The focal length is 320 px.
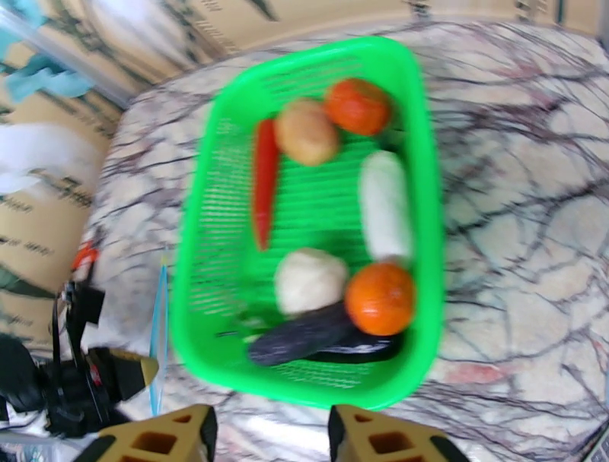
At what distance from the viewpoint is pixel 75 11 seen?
429mm

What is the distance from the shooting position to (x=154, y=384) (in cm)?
42.9

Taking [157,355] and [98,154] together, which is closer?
[157,355]

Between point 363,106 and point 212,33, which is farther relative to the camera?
point 212,33

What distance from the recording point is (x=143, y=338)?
0.470m

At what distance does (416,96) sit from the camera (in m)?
0.253

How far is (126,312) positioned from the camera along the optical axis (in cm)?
50.8

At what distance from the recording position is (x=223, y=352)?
314mm

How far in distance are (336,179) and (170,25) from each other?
1.604ft

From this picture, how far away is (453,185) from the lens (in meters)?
0.299

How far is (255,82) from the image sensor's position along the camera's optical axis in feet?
1.265

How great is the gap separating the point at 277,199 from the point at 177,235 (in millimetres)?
186

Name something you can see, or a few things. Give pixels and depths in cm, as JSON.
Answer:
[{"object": "eggplant", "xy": [304, 338], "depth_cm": 27.3}]

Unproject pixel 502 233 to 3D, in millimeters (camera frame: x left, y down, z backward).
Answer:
(-219, -2, -262)

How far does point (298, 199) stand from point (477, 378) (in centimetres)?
28.7

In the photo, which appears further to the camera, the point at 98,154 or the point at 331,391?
the point at 98,154

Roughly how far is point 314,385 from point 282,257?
16.6 cm

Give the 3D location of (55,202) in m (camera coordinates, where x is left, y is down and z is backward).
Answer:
(0.545, -0.080, -0.611)
